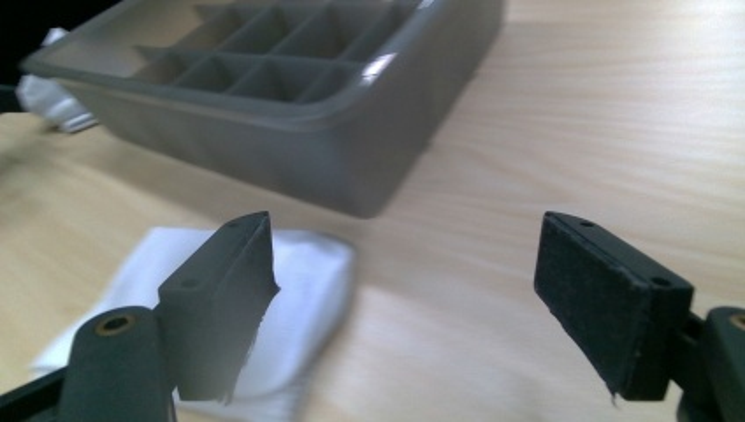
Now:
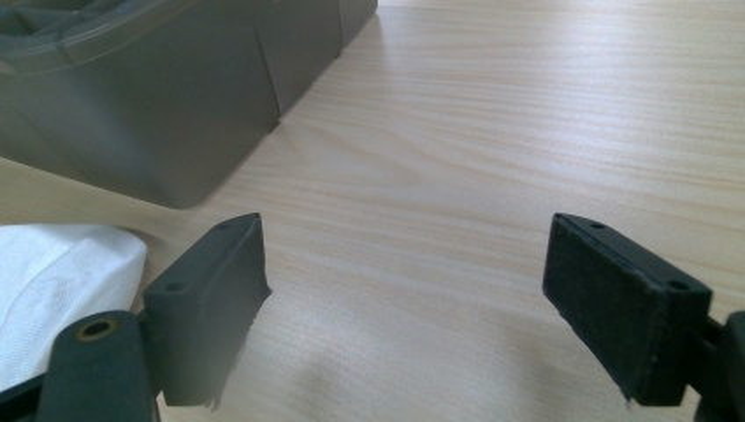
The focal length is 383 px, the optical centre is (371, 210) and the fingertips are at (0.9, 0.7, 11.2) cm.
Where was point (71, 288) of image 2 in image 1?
[310, 282]
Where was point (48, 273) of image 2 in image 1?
[288, 269]
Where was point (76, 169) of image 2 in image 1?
[280, 184]
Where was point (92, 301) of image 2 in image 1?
[329, 292]
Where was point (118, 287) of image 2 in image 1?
[344, 283]
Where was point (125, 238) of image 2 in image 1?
[332, 242]
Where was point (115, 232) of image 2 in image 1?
[321, 237]
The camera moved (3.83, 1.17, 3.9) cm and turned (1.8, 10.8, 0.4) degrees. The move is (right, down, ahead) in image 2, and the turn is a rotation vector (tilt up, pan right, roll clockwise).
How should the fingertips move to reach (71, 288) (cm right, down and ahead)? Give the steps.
In image 1: (310, 282)
Lens distortion: small
Without the rotation = (310, 282) rotated by (-1.8, -10.8, -0.4) degrees = (233, 299)
Shift in x = 233 - 71 = 162 px
Pixels from centre = 233 - 371 = -138 px
Depth = (focal length * move right - pixels from centre * move ahead) / shift = (383 * 3.83 - (-138) * 3.9) / 162 = (1466.89 - (-538.2)) / 162 = 2005.09 / 162 = 12.4 cm
Right of the camera = (x - centre x) * depth / focal length = (71 - 371) * 12.4 / 383 = -9.7 cm
Down from the camera = (y - centre y) * depth / focal length = (288 - 210) * 12.4 / 383 = 2.5 cm
From the fingertips = (right, down, depth) - fingertips = (-9.7, 2.5, 12.4) - (0.9, 0.7, 11.2) = (-10.6, 1.8, 1.2) cm
Is that point where the fingertips would close? no
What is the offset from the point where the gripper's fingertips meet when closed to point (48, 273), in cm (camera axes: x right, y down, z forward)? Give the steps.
In image 1: (288, 269)
Lens distortion: small
Without the rotation = (288, 269) rotated by (-1.8, -10.8, -0.4) degrees = (208, 286)
Shift in x = 208 - 48 = 160 px
Pixels from centre = 208 - 371 = -163 px
Depth = (focal length * move right - pixels from centre * move ahead) / shift = (383 * 3.83 - (-163) * 3.9) / 160 = (1466.89 - (-635.7)) / 160 = 2102.59 / 160 = 13.1 cm
Right of the camera ≈ -11.2 cm
Down from the camera ≈ 2.2 cm
From the fingertips = (right, down, depth) - fingertips = (-11.2, 2.2, 13.1) - (0.9, 0.7, 11.2) = (-12.1, 1.5, 1.9) cm
Is that point where the fingertips would close? no
